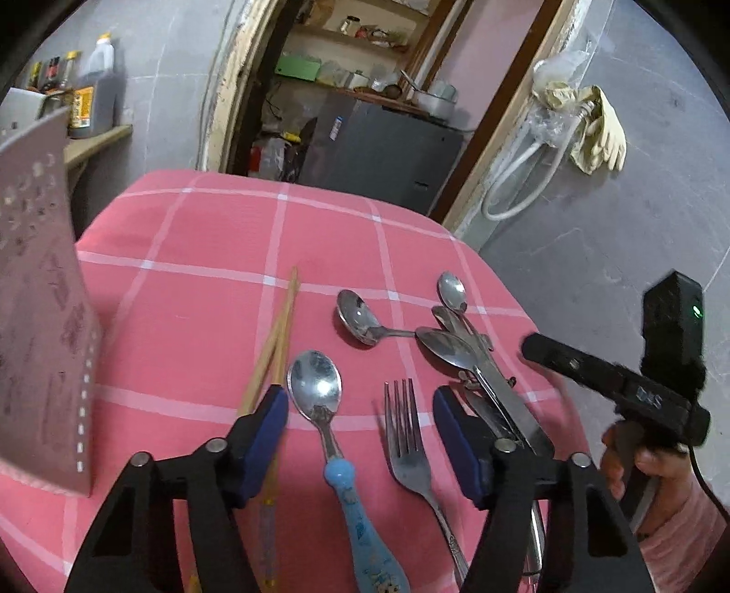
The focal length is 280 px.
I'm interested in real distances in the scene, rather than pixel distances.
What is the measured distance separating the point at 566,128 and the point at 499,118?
22.2 cm

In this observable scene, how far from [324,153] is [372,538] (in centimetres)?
119.5

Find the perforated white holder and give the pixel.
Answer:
(41, 297)

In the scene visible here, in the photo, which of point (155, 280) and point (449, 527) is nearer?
point (449, 527)

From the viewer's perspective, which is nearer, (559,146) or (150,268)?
(150,268)

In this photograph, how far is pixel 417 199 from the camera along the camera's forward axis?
111.1cm

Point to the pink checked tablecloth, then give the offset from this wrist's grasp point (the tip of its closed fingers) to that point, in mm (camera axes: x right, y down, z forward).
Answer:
[201, 256], offset (-123, -83, 59)

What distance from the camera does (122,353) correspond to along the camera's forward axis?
121 mm

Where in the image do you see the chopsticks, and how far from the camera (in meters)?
(276,338), 0.170 meters

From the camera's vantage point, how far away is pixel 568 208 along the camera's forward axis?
53.8 centimetres

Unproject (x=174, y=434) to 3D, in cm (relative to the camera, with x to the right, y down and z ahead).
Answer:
(-9.3, 5.8, 10.8)

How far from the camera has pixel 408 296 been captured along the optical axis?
0.241 meters

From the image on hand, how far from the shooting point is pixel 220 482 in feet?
0.203

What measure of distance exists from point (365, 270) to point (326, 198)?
4.21 inches

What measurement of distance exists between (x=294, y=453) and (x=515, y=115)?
2.873 feet

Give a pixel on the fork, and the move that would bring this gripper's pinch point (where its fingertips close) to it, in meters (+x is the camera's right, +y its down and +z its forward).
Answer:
(411, 449), offset (0.029, 0.040, 0.015)

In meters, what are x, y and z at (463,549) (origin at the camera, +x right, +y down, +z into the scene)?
(0.056, 0.127, 0.106)

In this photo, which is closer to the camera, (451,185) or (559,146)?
(559,146)

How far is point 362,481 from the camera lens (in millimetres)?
128

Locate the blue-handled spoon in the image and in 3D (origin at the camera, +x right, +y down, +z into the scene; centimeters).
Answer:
(340, 474), at (-1.0, 7.6, 12.1)

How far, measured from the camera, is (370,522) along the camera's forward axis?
0.106 meters

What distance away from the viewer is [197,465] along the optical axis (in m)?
0.064
